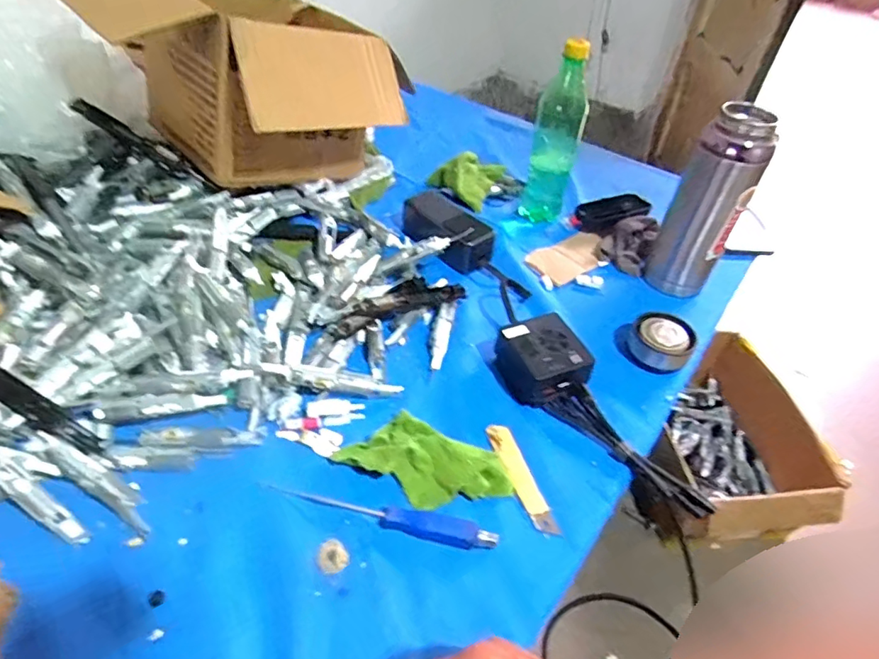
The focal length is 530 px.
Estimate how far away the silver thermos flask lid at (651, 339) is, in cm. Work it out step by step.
Edge pixels: (616, 342), (696, 342)
Physical size parallel to the image plane ≈ 8.9 cm
Size in pixels = 696 - 616 = 80 px
Distance from the camera = focal length × physical size / size in pixels = 530 × 8.9 / 80 = 59.0 cm
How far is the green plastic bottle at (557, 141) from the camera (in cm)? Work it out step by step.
Edge pixels: (581, 37), (534, 223)
Physical size parallel to the image plane ≈ 25.3 cm
Size in pixels = √((581 - 534)² + (223 - 37)²) = 192 px
Distance from the camera = focal length × physical size / size in pixels = 530 × 25.3 / 192 = 69.8 cm
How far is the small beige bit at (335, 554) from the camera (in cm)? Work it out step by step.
Edge pixels: (333, 538), (333, 575)
Physical size parallel to the image plane ≈ 2.8 cm
Size in pixels = 575 - 538 = 37 px
Distance from the camera = focal length × physical size / size in pixels = 530 × 2.8 / 37 = 40.1 cm
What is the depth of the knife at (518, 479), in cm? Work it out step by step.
Edge pixels: (493, 424), (549, 534)
Physical size parallel to the image plane ≈ 11.1 cm
Size in pixels = √((549 - 493)² + (534 - 424)²) = 123 px
Distance from the camera = focal length × physical size / size in pixels = 530 × 11.1 / 123 = 47.8 cm
